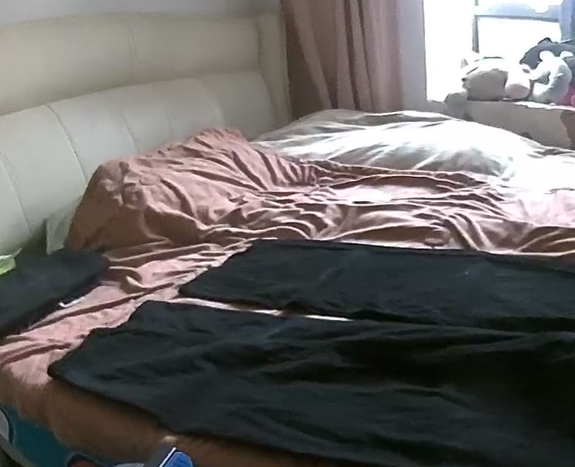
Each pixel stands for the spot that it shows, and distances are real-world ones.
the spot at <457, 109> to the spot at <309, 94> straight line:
0.62 meters
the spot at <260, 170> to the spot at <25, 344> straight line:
0.81 meters
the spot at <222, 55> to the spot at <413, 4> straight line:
0.80 meters
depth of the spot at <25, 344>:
0.64 meters
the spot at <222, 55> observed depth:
1.86 meters
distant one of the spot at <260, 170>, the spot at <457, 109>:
the spot at <457, 109>
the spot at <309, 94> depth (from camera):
2.03 meters
